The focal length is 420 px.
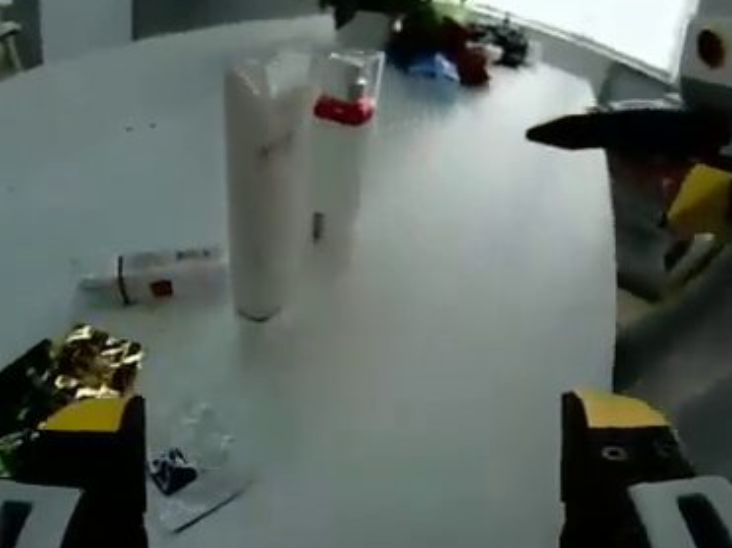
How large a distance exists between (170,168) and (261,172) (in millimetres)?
293

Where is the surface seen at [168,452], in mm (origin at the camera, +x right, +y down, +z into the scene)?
(-105, 101, 196)

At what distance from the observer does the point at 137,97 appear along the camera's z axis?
1.853 ft

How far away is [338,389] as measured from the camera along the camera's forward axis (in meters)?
0.255

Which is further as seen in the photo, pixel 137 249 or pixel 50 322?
pixel 137 249

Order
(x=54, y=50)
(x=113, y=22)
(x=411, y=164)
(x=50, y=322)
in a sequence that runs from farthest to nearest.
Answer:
1. (x=113, y=22)
2. (x=54, y=50)
3. (x=411, y=164)
4. (x=50, y=322)

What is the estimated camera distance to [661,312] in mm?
293

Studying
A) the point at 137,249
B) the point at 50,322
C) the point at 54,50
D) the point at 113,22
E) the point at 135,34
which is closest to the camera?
the point at 50,322

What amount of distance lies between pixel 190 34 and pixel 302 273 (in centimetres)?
106.0

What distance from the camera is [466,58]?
857mm

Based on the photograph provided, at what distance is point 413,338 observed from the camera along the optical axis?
0.297 meters

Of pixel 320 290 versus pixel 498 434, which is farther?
pixel 320 290

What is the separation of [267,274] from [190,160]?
285mm

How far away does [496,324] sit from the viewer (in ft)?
1.046

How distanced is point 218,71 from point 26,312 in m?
0.642

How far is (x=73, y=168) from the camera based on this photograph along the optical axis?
383mm

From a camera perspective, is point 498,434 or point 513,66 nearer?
point 498,434

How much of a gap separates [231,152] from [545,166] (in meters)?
0.547

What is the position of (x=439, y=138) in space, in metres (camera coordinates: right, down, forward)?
(0.111, -0.198, 0.592)

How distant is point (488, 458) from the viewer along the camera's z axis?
0.754 feet

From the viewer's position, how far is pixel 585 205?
0.507 m

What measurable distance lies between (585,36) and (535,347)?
2125 mm

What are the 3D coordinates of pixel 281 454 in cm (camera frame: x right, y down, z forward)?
(-4.5, 10.2, 21.4)
